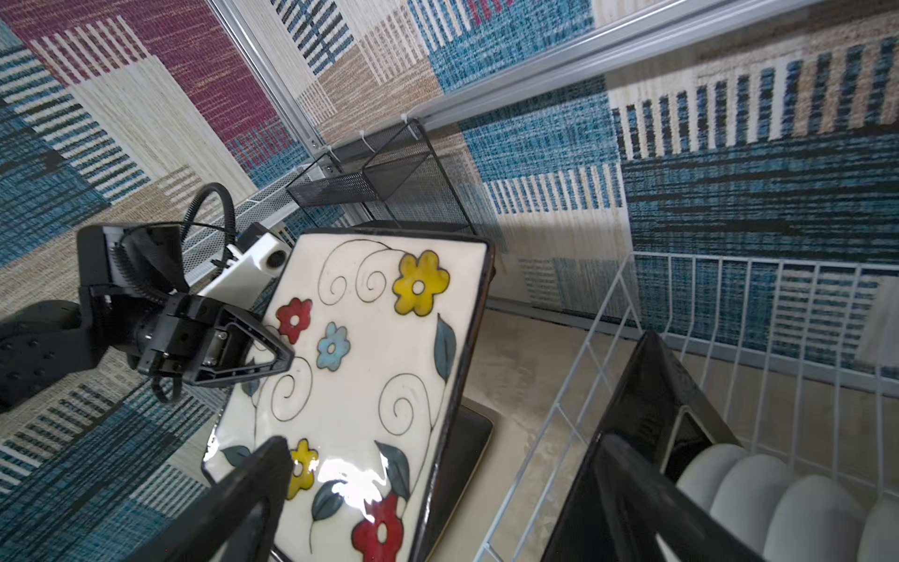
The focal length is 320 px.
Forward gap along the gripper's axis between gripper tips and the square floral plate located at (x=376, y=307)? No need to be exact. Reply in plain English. For the fingertips to be even with the square floral plate located at (x=376, y=307), the arm must advance 15 cm.
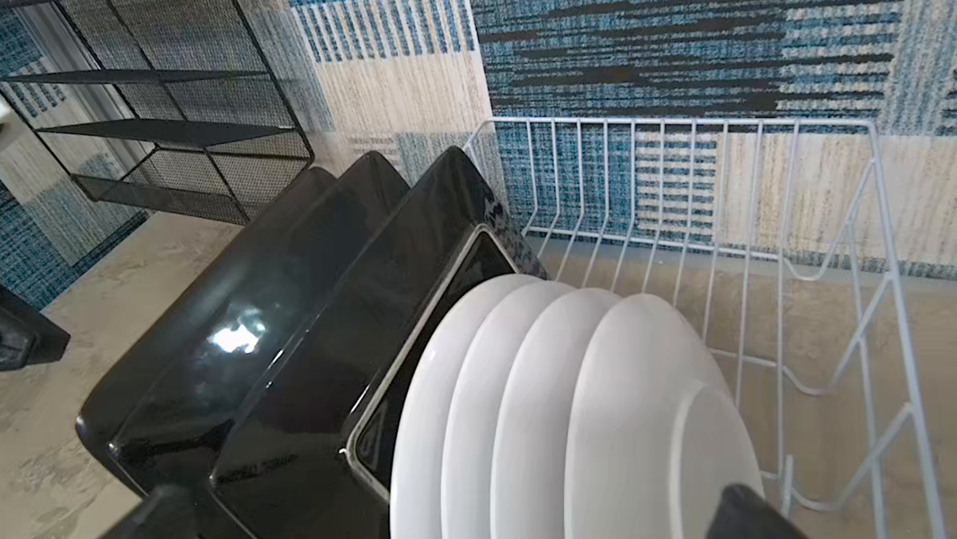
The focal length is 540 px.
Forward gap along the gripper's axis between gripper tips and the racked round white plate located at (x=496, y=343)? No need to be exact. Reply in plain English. For the fingertips to be even with the racked round white plate located at (x=496, y=343), the arm must advance 14 cm.
